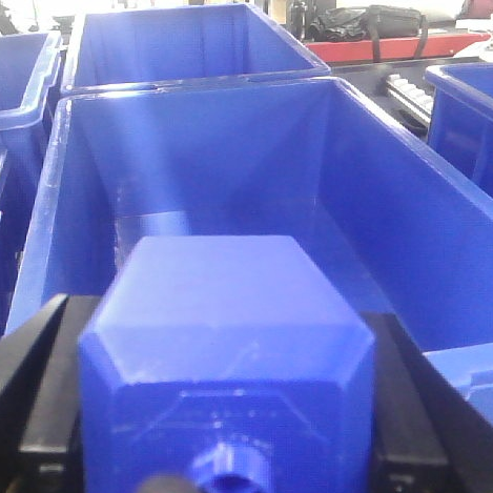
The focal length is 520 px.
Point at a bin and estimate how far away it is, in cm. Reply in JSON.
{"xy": [145, 47], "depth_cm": 105.1}
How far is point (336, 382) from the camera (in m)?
0.066
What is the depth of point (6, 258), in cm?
44.9
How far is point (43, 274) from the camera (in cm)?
33.5
